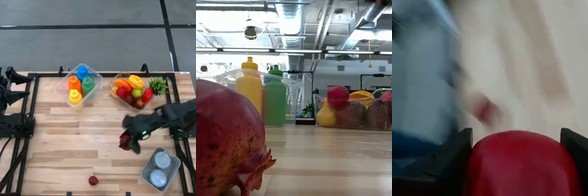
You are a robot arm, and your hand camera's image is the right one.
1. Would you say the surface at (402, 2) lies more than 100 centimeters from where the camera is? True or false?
false
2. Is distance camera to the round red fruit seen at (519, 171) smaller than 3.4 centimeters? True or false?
false
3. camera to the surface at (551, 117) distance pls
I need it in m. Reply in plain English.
The distance from the camera to the surface at (551, 117) is 0.323 meters.
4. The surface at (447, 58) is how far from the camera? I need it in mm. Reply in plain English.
Relative to the camera, the surface at (447, 58) sits at a depth of 494 millimeters.
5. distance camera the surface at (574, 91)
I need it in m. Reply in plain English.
The surface at (574, 91) sits 0.314 meters from the camera.
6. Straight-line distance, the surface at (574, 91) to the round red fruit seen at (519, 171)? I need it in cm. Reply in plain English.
The actual distance between the surface at (574, 91) and the round red fruit seen at (519, 171) is close to 27.6 centimeters.
